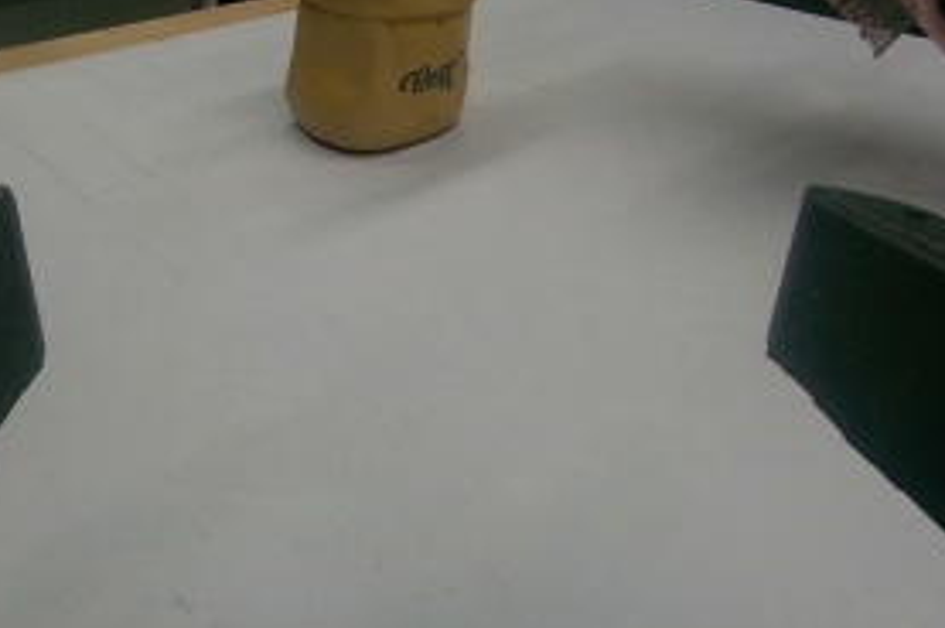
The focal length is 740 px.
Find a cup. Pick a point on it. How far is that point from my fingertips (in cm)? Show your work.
Where the fingertips would meet: pixel (402, 229), depth ~ 10.8 cm
Cup: pixel (380, 46), depth ~ 30.1 cm
Forward = object depth - fingertip depth = 30.1 - 10.8 = 19.3 cm
Right of the fingertips ~ -0.1 cm
Down from the fingertips ~ -8.3 cm
Distance = sqrt(forward**2 + right**2 + down**2) = sqrt(19.3**2 + (-0.1)**2 + (-8.3)**2) = 21.0 cm
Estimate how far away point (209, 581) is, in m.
0.159
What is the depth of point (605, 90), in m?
0.408
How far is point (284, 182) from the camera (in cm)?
30.7
